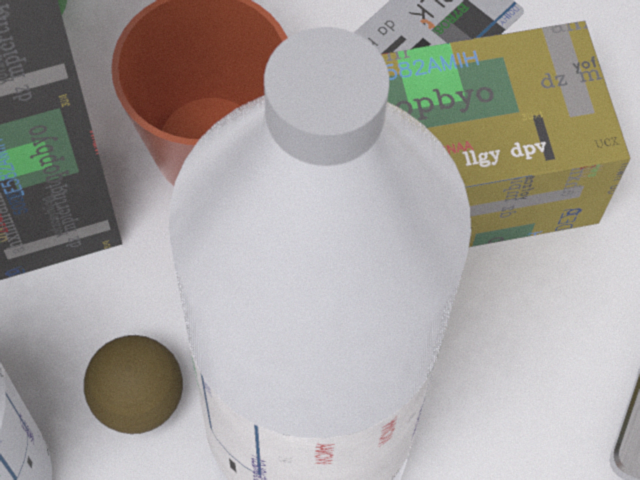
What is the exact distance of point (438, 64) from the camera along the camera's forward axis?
620mm

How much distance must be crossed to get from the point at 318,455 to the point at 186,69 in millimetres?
248

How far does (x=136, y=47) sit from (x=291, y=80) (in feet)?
0.997

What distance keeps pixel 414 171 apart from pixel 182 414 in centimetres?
28.1

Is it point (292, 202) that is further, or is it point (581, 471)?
point (581, 471)

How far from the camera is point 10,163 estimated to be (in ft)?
1.824

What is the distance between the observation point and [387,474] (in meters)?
0.549

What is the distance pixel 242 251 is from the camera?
375mm

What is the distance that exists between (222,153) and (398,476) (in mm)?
247

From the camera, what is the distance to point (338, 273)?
0.371 metres

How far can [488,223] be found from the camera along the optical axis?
0.637m

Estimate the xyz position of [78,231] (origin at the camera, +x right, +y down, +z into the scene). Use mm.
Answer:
(-108, -4, 629)

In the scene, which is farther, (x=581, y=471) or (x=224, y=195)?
(x=581, y=471)

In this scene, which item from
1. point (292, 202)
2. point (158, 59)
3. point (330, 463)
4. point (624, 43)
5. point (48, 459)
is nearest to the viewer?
point (292, 202)

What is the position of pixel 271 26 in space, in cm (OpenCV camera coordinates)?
(-2.1, -9.4, 62.0)

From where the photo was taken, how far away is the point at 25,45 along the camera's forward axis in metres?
0.488

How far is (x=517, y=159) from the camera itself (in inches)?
23.67
